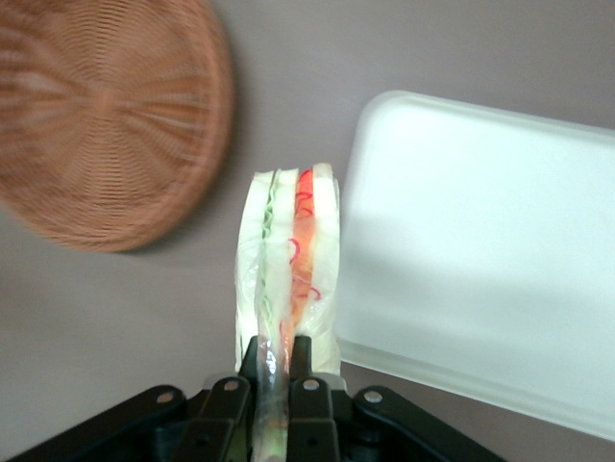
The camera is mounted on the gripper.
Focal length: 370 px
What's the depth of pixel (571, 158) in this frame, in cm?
32.4
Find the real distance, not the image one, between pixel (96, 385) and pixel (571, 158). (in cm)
57.0
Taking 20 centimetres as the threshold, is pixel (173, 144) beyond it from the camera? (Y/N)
Y
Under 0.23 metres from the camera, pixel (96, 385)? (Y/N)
N
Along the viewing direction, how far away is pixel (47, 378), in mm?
470
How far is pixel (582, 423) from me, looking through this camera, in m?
0.356
